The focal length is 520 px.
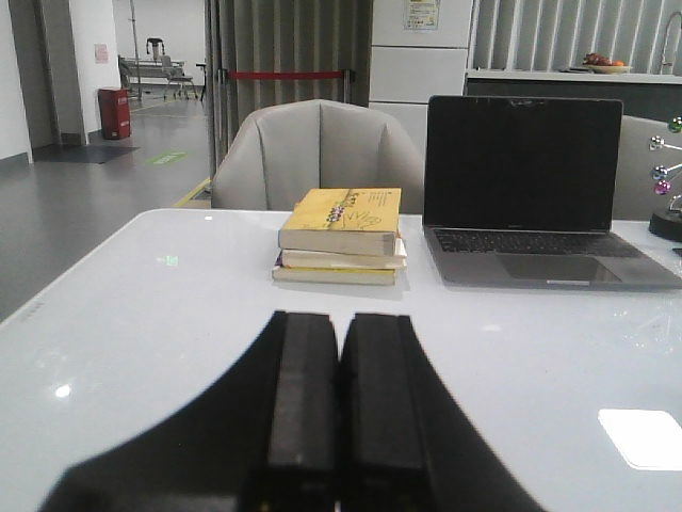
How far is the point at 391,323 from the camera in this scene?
0.110 m

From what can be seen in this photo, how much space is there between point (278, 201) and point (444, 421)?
108.1 centimetres

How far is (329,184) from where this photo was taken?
3.903ft

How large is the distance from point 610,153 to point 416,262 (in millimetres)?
366

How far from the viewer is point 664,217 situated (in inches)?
33.28

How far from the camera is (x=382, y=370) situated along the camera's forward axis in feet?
0.301

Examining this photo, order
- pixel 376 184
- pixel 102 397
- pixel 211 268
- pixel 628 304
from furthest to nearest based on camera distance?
pixel 376 184 > pixel 211 268 > pixel 628 304 > pixel 102 397

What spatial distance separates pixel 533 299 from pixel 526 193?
0.850ft

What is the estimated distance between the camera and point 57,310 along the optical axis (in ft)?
1.825

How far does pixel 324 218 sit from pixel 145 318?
247 mm

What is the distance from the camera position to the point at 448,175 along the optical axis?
0.812 m

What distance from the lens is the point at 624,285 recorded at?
641mm

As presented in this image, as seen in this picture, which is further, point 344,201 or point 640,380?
point 344,201

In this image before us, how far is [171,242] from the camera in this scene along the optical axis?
0.756 metres

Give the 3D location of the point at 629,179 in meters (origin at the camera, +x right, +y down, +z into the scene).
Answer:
(0.585, -0.107, 1.073)

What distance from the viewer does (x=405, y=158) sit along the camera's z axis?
3.613 ft

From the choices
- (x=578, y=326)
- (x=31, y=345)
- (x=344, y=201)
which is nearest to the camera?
(x=31, y=345)

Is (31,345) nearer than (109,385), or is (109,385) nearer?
(109,385)

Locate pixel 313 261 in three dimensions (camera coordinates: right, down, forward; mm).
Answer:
(-34, 36, 636)

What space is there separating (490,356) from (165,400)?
290mm

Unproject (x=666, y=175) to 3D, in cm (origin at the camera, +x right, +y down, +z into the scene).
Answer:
(50.3, -8.8, 81.8)

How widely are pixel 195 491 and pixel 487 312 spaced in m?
0.552
